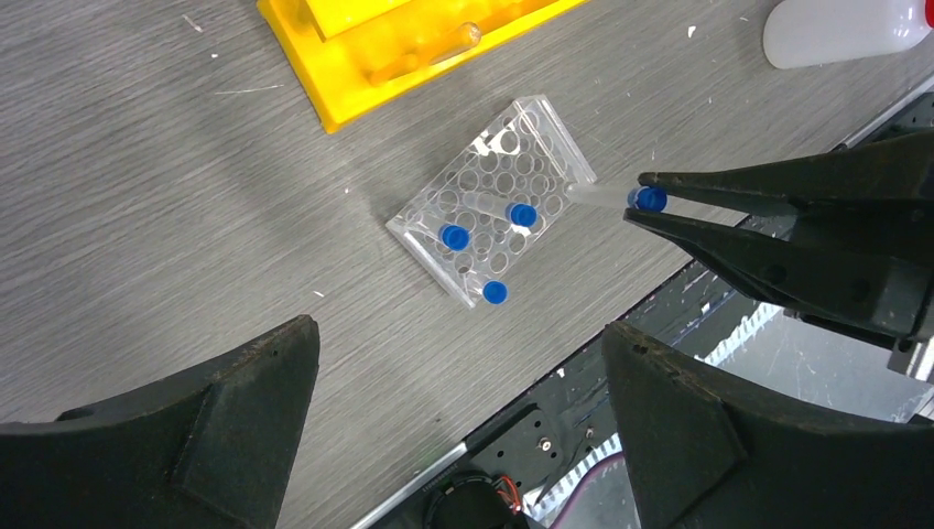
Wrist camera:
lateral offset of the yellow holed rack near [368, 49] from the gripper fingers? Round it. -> Left 6cm.
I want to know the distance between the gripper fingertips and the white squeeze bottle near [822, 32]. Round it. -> About 44cm.
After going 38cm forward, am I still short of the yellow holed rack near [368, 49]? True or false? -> False.
